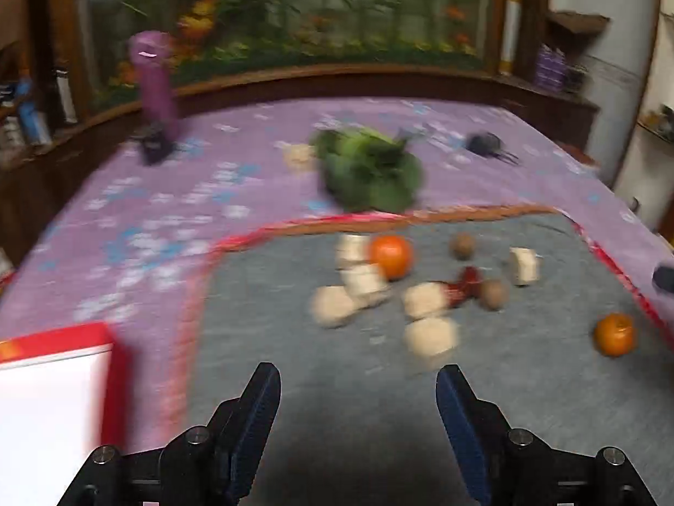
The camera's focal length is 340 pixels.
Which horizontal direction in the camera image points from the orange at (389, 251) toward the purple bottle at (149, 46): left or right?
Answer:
left
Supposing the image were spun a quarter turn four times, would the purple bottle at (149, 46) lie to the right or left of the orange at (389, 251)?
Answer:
left
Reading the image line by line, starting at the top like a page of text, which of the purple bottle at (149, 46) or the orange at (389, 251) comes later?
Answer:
the orange
